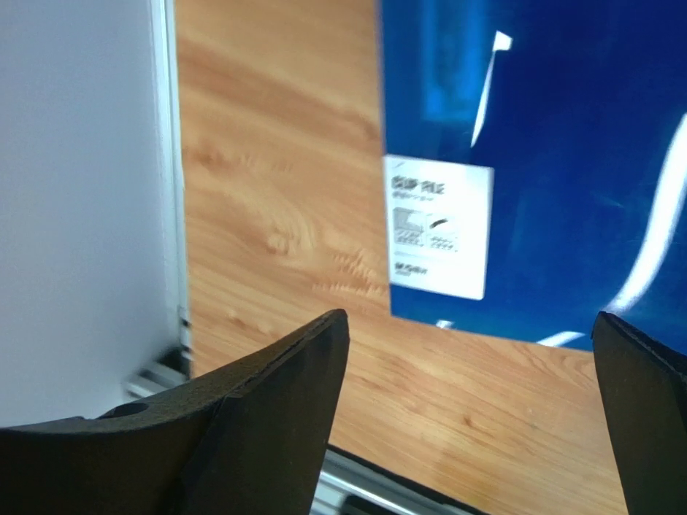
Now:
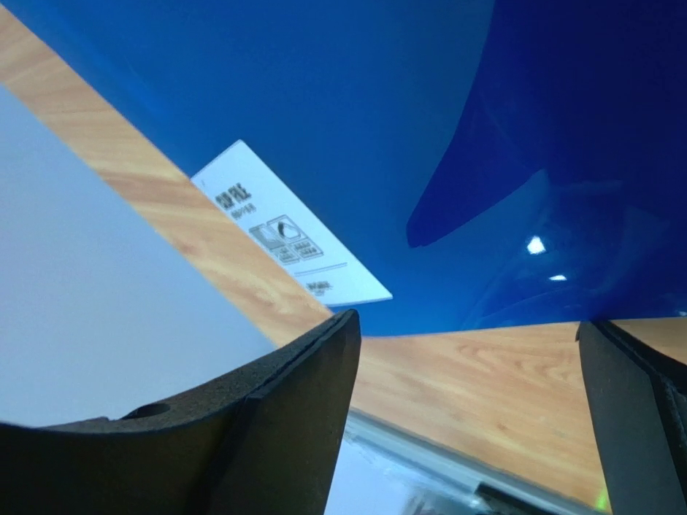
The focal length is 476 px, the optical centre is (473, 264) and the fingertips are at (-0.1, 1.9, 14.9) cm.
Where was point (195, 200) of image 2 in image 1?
[336, 132]
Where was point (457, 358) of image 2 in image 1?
[499, 348]
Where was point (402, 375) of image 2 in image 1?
[396, 359]
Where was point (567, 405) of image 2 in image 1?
[572, 400]
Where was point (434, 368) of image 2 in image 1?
[452, 355]
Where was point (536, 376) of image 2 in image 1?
[568, 370]
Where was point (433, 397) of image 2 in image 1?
[405, 386]
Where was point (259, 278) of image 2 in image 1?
[310, 223]
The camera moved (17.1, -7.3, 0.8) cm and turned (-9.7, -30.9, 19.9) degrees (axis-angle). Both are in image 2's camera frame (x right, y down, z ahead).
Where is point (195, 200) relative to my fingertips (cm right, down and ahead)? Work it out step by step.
Match in image 1: (336, 132)
Lens distortion: small
With the camera's turn undone = (336, 132) rotated by (9.7, 30.9, -19.9) degrees = (541, 58)
Parallax in x = 541 - 195 = 346 px
Pixels from centre = 541 - 473 = 68 px
Depth = (focal length × move right - pixels from centre × move ahead) / parallax = (476 × 17.1 - 68 × 0.8) / 346 = (8139.6 - 54.4) / 346 = 8085.2 / 346 = 23.4 cm
Right of the camera = (x - centre x) × depth / focal length = (195 - 473) × 23.4 / 476 = -13.7 cm
Down from the camera = (y - centre y) × depth / focal length = (200 - 264) × 23.4 / 476 = -3.1 cm
From the fingertips = (right, down, depth) - fingertips = (-13.7, -3.1, 23.4) - (-0.1, 1.9, 14.9) = (-13.6, -5.0, 8.5) cm
Between the fingers? no
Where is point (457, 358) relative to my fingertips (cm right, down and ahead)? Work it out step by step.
Match in image 1: (499, 348)
Lens distortion: small
With the camera's turn undone = (499, 348) rotated by (9.7, 30.9, -19.9) degrees = (806, 207)
Parallax in x = 806 - 457 = 349 px
Pixels from centre = 806 - 473 = 333 px
Depth = (focal length × move right - pixels from centre × move ahead) / parallax = (476 × 17.1 - 333 × 0.8) / 349 = (8139.6 - 266.4) / 349 = 7873.2 / 349 = 22.6 cm
Right of the camera = (x - centre x) × depth / focal length = (457 - 473) × 22.6 / 476 = -0.8 cm
Down from the camera = (y - centre y) × depth / focal length = (358 - 264) × 22.6 / 476 = 4.5 cm
From the fingertips = (right, down, depth) - fingertips = (-0.8, 4.5, 22.6) - (-0.1, 1.9, 14.9) = (-0.7, 2.6, 7.7) cm
Between the fingers? no
